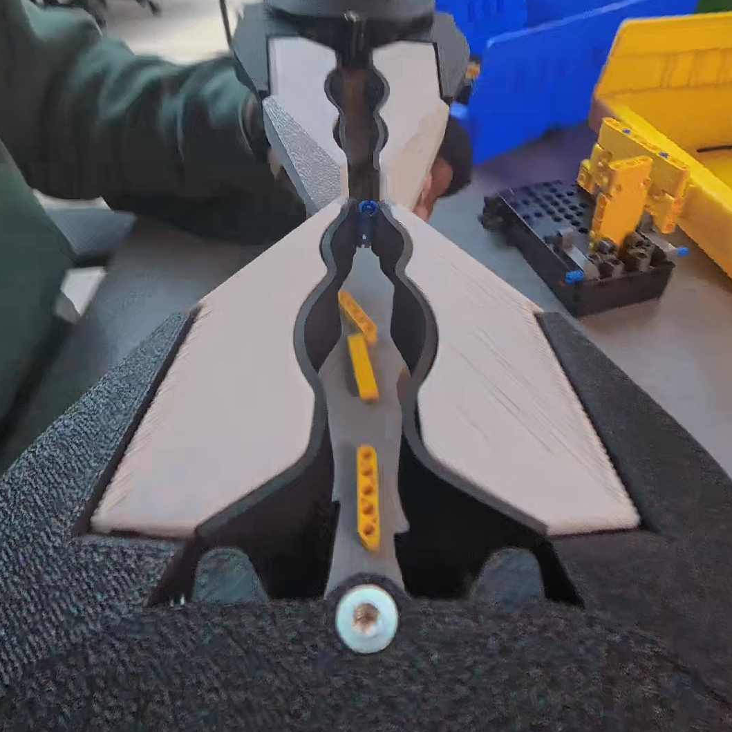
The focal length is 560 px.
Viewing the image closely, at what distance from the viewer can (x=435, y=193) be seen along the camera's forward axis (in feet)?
0.74

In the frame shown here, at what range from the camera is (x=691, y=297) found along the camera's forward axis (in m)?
0.31

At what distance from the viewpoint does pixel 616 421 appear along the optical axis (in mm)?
79

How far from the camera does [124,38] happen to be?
9.858 ft

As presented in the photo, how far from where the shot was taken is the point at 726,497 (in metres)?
0.07

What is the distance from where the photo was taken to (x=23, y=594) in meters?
0.06
